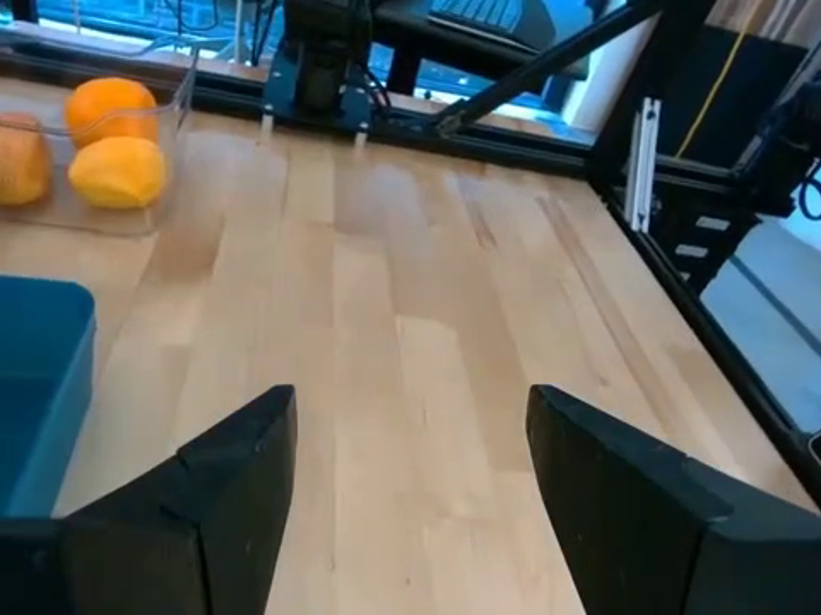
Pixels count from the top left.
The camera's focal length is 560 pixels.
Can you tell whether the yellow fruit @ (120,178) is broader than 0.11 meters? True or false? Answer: false
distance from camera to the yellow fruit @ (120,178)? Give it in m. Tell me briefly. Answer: Approximately 0.427 meters.
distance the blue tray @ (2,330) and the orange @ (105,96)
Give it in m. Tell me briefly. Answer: My estimate is 0.247 meters.
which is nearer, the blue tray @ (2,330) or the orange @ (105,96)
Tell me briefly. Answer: It looks like the blue tray is nearer.
